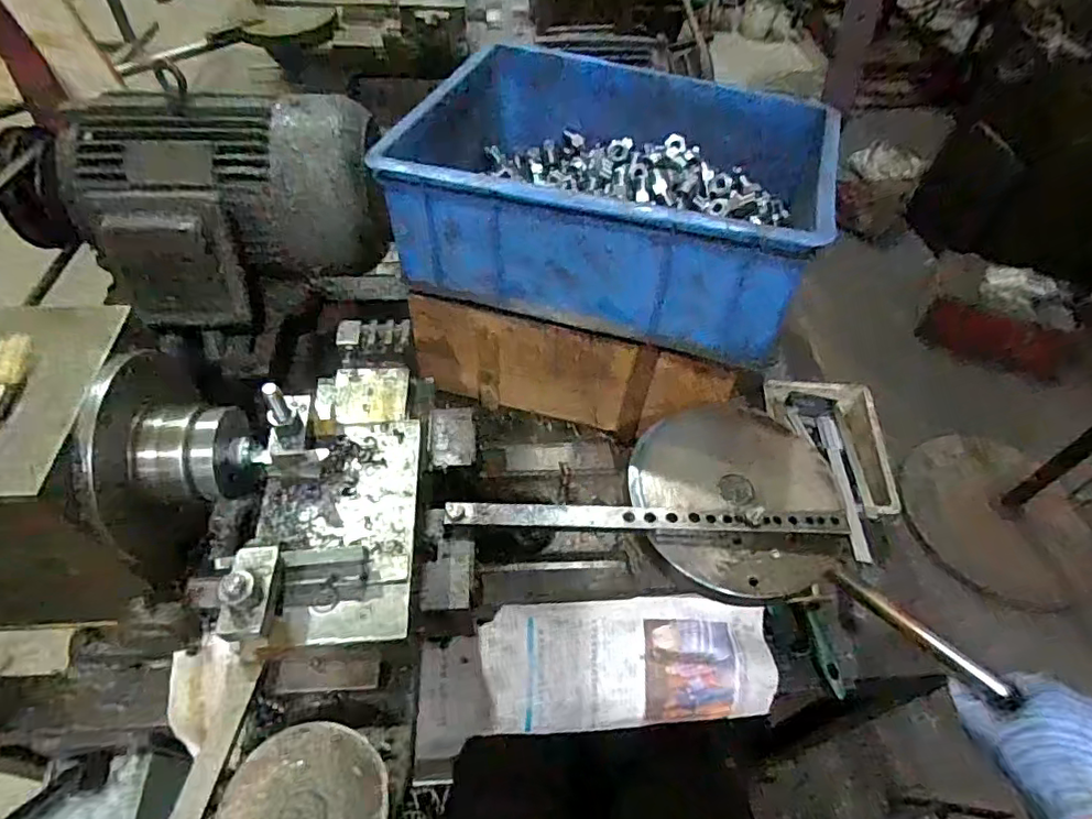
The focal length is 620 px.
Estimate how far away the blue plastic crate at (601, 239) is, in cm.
64.7
